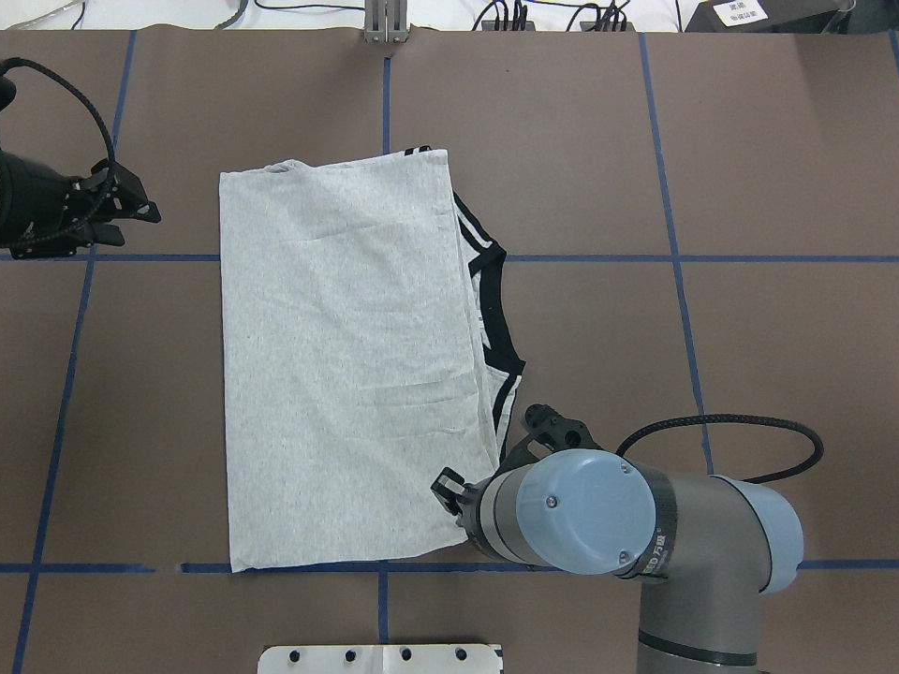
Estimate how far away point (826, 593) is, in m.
0.76
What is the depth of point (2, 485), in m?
0.79
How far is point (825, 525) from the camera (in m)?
0.79
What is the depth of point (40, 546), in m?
0.76
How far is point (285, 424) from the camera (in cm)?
81.1
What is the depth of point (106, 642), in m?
0.72
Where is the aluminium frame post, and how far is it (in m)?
(384, 21), 0.993 m
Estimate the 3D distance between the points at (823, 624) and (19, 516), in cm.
93.6
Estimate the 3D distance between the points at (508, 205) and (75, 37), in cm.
72.8
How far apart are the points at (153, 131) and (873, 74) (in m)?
1.11
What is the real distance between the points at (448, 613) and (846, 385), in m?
0.58
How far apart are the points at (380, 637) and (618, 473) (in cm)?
43.2
